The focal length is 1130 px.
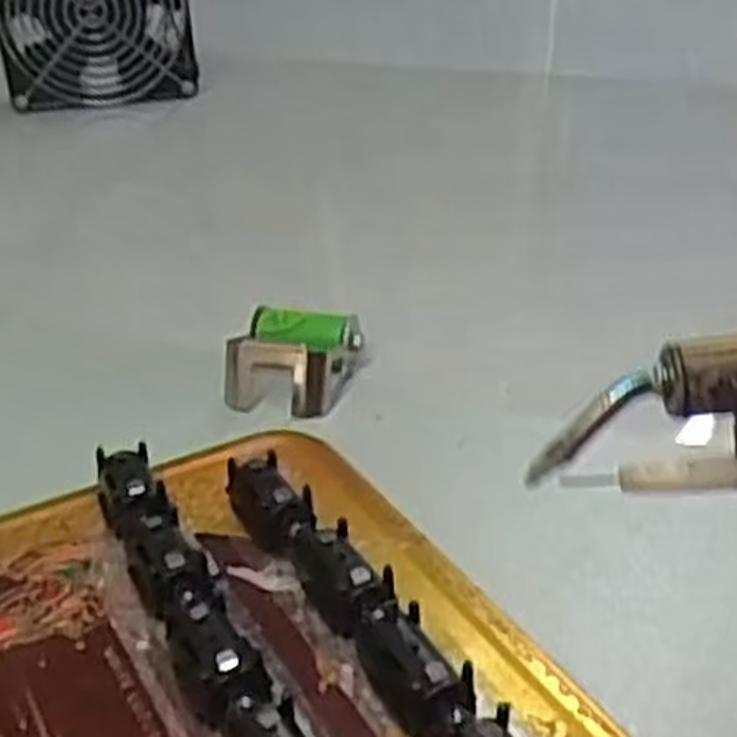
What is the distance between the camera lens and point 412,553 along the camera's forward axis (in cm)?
29.4

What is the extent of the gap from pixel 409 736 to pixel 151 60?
1.895 feet

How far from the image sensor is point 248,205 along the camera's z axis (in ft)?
2.656

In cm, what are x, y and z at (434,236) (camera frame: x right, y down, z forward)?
(4.9, -9.9, 85.2)

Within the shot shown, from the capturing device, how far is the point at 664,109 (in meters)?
0.724

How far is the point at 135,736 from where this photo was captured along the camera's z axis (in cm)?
24.1

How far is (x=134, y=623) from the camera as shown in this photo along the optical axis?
0.271 m

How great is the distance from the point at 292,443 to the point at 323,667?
0.097m

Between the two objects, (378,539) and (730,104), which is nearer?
(378,539)

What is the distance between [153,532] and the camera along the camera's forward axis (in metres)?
0.284

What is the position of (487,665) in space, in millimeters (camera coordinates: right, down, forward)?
(27, 67, 258)

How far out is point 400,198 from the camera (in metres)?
0.826

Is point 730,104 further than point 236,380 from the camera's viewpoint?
Yes

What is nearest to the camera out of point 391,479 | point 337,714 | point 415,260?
point 337,714

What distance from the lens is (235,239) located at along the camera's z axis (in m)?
0.826

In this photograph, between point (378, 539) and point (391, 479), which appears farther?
point (391, 479)

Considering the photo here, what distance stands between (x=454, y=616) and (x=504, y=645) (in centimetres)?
1.4

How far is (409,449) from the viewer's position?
36.8 centimetres

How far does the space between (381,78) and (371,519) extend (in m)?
0.528

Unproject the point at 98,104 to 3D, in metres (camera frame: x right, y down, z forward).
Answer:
(-0.176, -0.172, 0.733)

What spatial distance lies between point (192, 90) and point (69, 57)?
8.0cm

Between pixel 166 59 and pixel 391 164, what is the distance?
6.98 inches

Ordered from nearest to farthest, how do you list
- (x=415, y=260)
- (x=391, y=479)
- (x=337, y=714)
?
(x=337, y=714) → (x=391, y=479) → (x=415, y=260)
